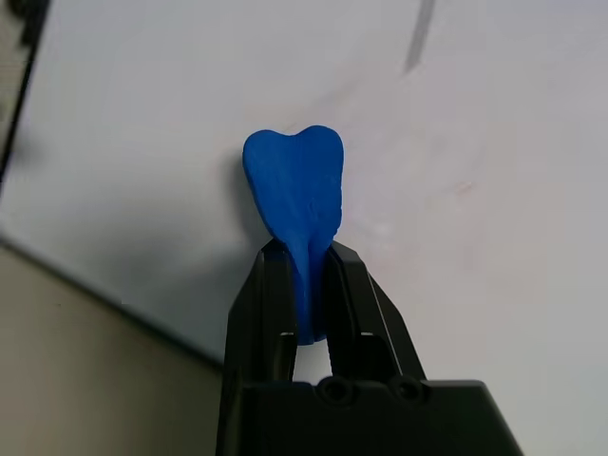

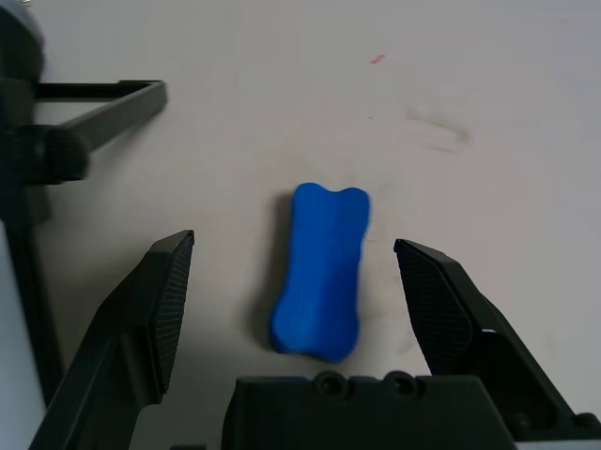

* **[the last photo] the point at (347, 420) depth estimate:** 57 mm
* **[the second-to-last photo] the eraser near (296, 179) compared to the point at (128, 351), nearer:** The eraser near (296, 179)
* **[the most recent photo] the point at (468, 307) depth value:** 92 mm
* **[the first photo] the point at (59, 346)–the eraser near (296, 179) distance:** 134 mm
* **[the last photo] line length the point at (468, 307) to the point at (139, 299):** 81 mm
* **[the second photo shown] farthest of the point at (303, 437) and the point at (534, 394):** The point at (534, 394)
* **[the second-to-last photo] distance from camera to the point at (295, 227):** 119 mm
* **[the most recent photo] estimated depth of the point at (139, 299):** 89 mm
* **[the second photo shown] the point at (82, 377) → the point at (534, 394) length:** 90 mm
